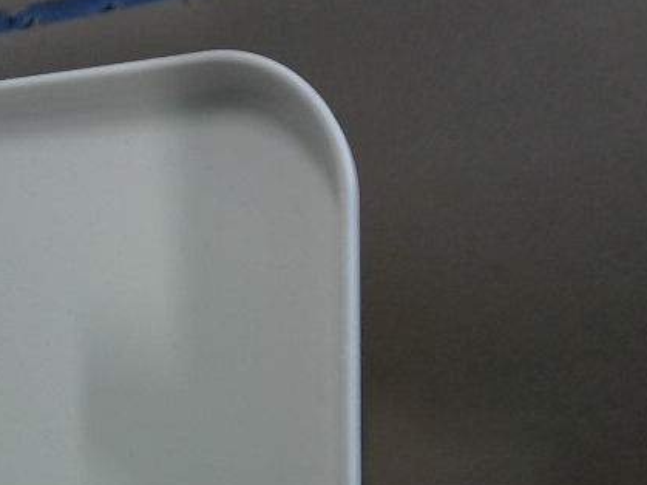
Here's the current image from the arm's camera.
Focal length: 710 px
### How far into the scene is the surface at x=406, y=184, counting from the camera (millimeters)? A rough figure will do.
232

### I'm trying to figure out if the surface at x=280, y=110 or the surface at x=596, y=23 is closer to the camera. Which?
surface at x=280, y=110

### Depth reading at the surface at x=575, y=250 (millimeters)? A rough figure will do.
216

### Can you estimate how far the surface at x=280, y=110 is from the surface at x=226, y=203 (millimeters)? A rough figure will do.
27

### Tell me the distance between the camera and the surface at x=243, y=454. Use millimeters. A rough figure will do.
180

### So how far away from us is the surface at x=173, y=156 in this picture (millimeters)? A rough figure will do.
187

